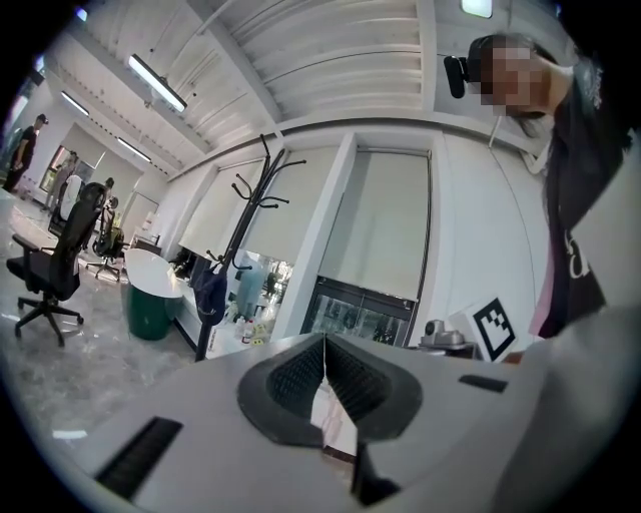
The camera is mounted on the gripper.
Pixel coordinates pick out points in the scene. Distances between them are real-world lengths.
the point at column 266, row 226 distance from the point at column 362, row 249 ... 0.97 m
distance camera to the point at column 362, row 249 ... 1.16 m
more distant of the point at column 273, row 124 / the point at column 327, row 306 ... the point at column 273, row 124
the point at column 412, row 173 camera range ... 1.22 m
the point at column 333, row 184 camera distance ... 1.16 m
